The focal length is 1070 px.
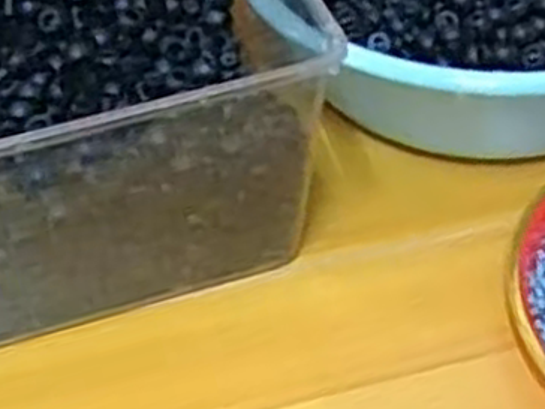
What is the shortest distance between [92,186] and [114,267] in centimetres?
5.4

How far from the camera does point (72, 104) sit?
587 mm

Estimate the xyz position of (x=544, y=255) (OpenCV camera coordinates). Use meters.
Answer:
(0.137, 0.026, 0.538)

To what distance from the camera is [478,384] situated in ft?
1.66

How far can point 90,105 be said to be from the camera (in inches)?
23.21

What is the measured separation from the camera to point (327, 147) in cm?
61.3

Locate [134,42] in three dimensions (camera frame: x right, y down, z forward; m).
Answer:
(-0.079, -0.093, 0.612)

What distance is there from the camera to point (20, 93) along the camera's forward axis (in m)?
0.59

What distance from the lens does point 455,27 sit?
62.9cm

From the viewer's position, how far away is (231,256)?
21.36 inches

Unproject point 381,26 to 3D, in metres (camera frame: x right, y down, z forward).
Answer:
(0.065, -0.107, 0.635)

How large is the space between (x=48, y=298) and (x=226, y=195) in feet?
0.32

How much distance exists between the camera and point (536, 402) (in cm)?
49.9

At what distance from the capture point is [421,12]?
2.098 ft

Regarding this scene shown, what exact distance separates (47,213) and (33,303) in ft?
0.20
